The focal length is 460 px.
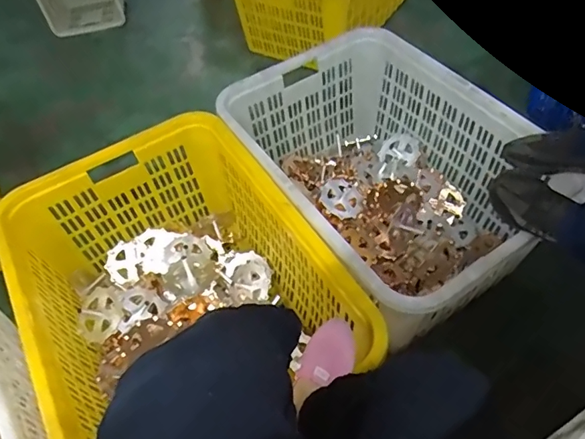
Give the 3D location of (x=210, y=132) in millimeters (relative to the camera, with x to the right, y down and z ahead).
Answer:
(-212, -224, 1193)

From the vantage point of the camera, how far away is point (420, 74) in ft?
4.16

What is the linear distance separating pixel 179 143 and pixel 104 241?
13.58 inches

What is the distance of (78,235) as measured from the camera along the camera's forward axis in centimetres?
120.3

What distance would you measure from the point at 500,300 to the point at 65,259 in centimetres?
107.9

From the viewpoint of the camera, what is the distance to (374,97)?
1.43 meters

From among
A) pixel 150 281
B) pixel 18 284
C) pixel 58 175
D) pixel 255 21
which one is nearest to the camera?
pixel 18 284

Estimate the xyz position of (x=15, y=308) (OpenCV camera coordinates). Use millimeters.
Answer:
(-535, 171, 890)

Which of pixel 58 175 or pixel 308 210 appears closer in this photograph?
pixel 308 210

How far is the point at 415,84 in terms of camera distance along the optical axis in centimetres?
129.9

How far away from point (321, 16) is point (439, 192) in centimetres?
72.3

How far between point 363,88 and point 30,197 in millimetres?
963

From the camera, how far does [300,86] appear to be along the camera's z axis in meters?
1.32

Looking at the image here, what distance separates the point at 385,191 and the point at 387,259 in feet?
0.68

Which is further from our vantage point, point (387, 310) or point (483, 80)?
point (483, 80)

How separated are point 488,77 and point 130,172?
140.5 cm

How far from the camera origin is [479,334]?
1.08m

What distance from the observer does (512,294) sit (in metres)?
1.08

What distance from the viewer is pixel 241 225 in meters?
1.32

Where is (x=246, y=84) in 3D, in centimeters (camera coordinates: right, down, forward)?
(-12.3, -36.1, 123.7)

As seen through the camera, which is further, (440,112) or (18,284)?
(440,112)

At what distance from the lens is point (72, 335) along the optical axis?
1.04 meters

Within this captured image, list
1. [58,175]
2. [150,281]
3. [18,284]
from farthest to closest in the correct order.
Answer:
[150,281], [58,175], [18,284]
